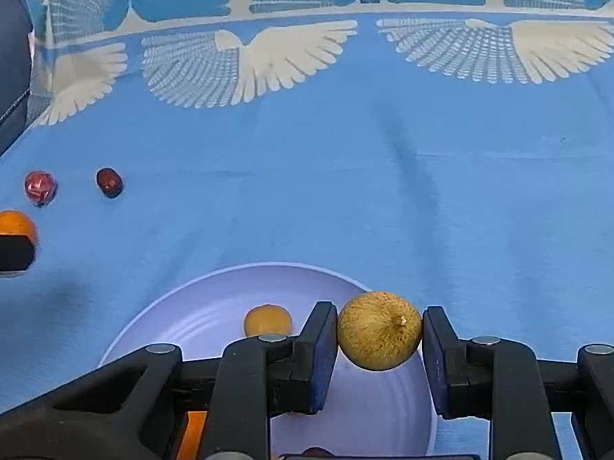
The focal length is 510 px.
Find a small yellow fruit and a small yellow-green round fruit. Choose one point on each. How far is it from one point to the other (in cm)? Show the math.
Small yellow fruit: pixel (261, 320), depth ≈ 28.4 cm
Small yellow-green round fruit: pixel (379, 329), depth ≈ 12.8 cm
Gap across the image ≈ 7.8 cm
Depth gap = 28.4 − 12.8 = 15.6 cm
Straight-line distance = √(gap across the image² + depth gap²) = √(7.8² + 15.6²) = 17.4 cm
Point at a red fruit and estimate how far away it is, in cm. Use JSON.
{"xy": [41, 187], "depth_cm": 40.9}
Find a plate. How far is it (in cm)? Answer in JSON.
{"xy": [375, 413], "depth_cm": 25.2}
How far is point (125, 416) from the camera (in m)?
0.06
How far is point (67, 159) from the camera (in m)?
0.47
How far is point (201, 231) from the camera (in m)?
0.38
